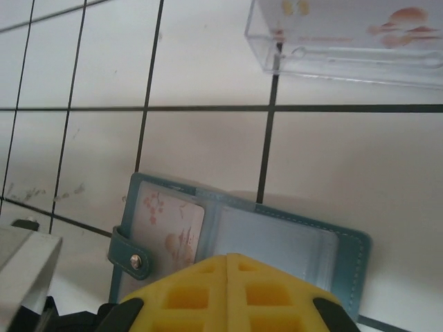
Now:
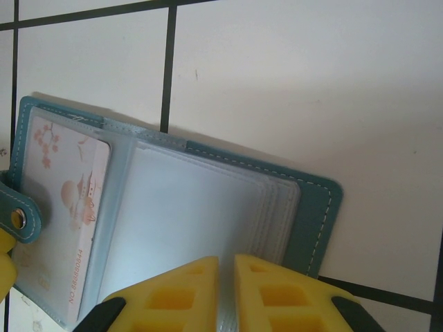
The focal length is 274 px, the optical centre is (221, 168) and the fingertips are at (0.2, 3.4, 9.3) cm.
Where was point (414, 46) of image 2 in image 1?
out of view
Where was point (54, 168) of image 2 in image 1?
[159, 224]
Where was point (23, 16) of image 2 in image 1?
[152, 104]
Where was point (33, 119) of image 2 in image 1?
[142, 189]
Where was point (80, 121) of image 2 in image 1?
[179, 190]
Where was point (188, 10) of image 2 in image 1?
[283, 116]
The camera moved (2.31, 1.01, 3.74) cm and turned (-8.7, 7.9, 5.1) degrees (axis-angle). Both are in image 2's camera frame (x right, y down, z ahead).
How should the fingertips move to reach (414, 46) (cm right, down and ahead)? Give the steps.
Same point in image 1: out of view, so can't triangulate
Depth ≈ 8.0 cm
Right of the camera = (x - centre x) · depth / focal length = (414 - 221) · 8.0 / 274 = 5.6 cm
Down from the camera = (y - centre y) · depth / focal length = (46 - 168) · 8.0 / 274 = -3.6 cm
From the fingertips = (right, down, depth) - fingertips = (5.6, -3.6, 8.0) - (0.2, 3.4, 9.3) = (5.4, -7.0, -1.3) cm
Between the fingers? no
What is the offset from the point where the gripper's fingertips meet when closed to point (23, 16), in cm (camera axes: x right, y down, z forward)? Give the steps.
Same point in image 1: (152, 104)
Lens distortion: small
With the camera's turn undone = (152, 104) rotated by (8.7, -7.9, -5.1) degrees = (97, 63)
Parallax in x = 97 - 23 = 74 px
Pixels from centre = 97 - 221 = -124 px
Depth = (focal length · move right - pixels from centre · move ahead) / parallax = (274 · 2.31 - (-124) · 3.74) / 74 = (632.94 - (-463.76)) / 74 = 1096.7 / 74 = 14.8 cm
Right of the camera = (x - centre x) · depth / focal length = (23 - 221) · 14.8 / 274 = -10.7 cm
Down from the camera = (y - centre y) · depth / focal length = (16 - 168) · 14.8 / 274 = -8.2 cm
From the fingertips = (right, down, depth) - fingertips = (-10.7, -8.2, 14.8) - (0.2, 3.4, 9.3) = (-10.9, -11.6, 5.5) cm
Between the fingers? no
